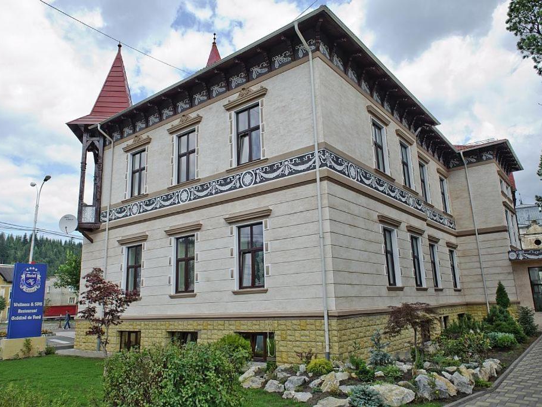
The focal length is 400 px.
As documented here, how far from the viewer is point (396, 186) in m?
15.5

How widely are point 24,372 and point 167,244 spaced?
5796 millimetres

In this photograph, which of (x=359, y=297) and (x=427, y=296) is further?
(x=427, y=296)

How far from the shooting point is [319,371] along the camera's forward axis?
923 cm

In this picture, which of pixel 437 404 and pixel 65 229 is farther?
pixel 65 229

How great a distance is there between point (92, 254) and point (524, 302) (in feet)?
73.3

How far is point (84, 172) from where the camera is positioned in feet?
60.8

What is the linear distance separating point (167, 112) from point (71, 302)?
2909 inches

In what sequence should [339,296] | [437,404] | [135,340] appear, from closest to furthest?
[437,404]
[339,296]
[135,340]

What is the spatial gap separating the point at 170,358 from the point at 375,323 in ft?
26.9

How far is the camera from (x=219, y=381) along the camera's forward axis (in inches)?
202

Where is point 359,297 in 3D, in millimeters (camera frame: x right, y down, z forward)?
(2554, 2700, 11520)

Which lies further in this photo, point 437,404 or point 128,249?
point 128,249

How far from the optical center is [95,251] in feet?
58.6

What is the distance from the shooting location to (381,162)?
1520 centimetres

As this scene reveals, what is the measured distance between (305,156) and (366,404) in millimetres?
6929

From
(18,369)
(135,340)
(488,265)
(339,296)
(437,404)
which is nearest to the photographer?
(437,404)

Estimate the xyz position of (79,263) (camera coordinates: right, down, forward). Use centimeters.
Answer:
(-1436, 451, 2993)

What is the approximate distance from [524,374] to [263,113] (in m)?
10.2

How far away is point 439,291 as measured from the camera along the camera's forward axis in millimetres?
18036

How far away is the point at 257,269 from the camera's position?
1224cm

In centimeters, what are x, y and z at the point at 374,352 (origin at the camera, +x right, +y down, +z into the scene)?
(256, 368, 987)

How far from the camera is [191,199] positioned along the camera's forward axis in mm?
14575
